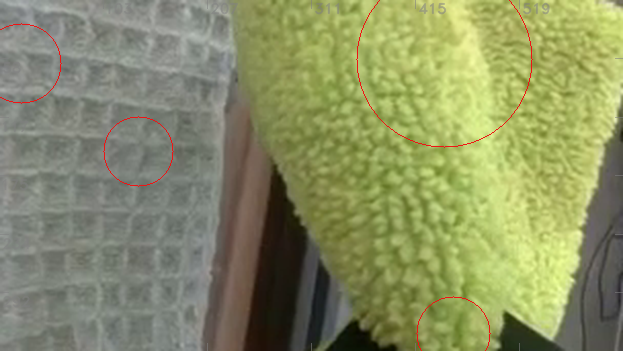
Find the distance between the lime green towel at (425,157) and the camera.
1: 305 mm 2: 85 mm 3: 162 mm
2

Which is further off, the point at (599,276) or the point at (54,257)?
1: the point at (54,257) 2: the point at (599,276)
2

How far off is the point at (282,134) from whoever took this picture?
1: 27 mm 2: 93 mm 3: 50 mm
2

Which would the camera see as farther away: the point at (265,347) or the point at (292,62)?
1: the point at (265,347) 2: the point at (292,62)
1

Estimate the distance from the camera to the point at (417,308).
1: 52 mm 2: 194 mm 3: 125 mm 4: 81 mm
4

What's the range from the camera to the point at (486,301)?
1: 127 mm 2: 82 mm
2

